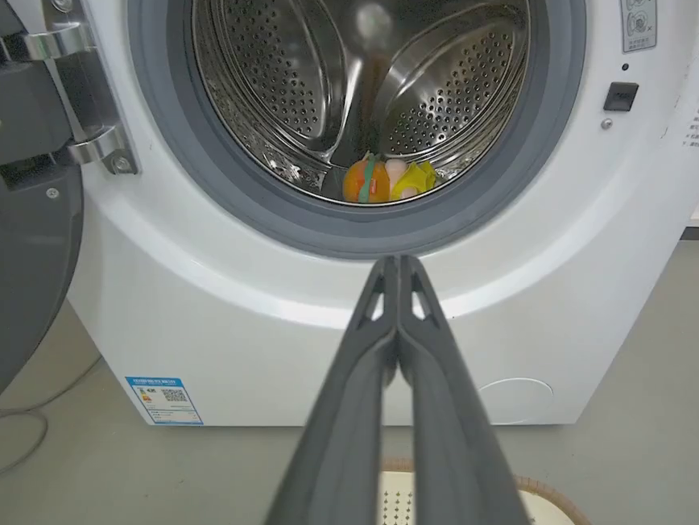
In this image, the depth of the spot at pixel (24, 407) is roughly sixty-six centimetres.
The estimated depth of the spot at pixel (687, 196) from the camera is thirty centimetres.
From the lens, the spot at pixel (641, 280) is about thirty-six centimetres away.
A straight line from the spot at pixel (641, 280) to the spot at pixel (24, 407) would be eighty-seven centimetres long.
